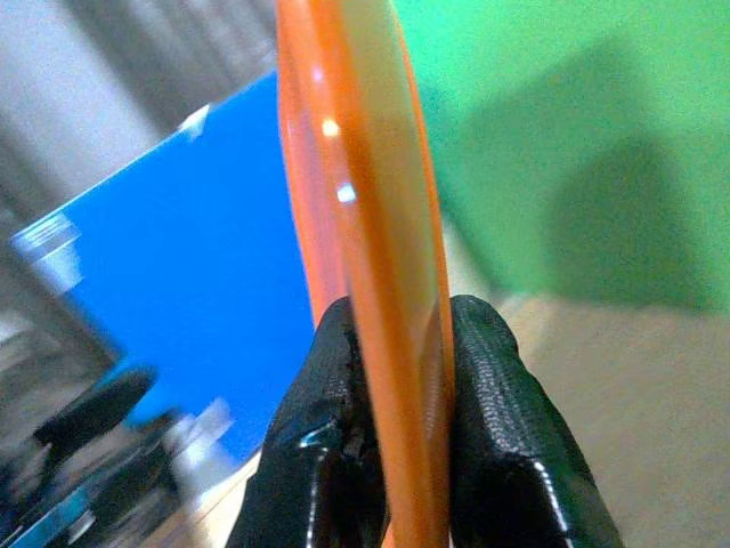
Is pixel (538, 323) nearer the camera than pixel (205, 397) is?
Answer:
Yes
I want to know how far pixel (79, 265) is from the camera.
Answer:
39.1 cm.
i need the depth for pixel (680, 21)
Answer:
Approximately 19.5 cm.
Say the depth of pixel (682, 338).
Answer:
Around 28.4 cm.
